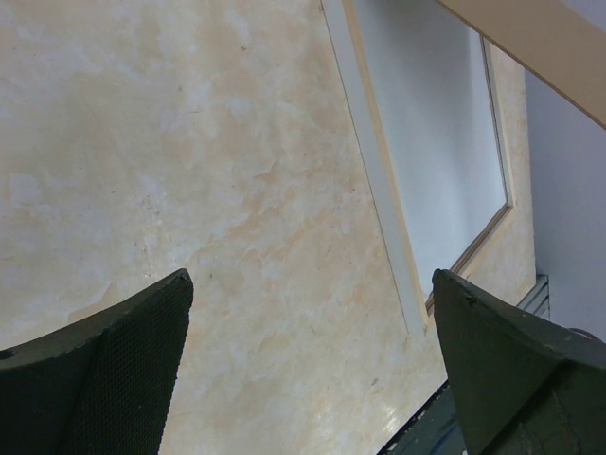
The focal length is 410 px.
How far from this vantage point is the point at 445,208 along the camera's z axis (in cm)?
52.1

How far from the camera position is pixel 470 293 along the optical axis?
0.116m

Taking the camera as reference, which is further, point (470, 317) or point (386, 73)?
point (386, 73)

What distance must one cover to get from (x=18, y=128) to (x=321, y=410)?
30.9 centimetres

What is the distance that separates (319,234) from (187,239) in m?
0.125

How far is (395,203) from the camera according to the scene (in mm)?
411

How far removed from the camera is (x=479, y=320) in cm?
10.7

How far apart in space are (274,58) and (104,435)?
0.951 feet

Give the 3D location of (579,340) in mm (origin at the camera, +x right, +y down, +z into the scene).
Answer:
(58, 24, 84)

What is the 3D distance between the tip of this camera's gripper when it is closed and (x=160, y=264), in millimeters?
140

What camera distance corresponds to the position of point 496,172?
25.32 inches

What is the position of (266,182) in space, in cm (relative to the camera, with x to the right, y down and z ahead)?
(-2.8, -3.4, 31.4)

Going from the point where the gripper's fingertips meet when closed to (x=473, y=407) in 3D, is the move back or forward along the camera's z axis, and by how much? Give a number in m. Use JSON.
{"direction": "back", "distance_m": 0.039}

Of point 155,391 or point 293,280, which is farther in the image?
point 293,280

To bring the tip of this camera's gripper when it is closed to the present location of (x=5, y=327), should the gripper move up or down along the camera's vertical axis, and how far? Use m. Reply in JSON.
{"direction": "down", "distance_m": 0.029}

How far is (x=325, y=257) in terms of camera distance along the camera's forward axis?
362 mm

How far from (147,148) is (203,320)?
11.7cm

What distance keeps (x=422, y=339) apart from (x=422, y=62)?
1.077ft

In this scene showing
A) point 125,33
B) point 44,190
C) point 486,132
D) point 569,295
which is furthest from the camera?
point 569,295

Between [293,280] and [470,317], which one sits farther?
[293,280]

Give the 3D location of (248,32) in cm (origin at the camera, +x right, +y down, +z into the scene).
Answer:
(-4.0, -14.3, 30.0)

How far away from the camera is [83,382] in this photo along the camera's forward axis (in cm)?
7.8

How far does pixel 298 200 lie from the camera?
1.109 feet

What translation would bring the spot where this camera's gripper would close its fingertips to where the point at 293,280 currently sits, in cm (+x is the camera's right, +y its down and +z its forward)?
(-1.1, 2.4, 18.6)

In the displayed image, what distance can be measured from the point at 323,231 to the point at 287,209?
4.7cm

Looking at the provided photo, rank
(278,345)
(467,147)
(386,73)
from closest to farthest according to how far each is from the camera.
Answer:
(278,345)
(386,73)
(467,147)

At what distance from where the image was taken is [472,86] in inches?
22.50
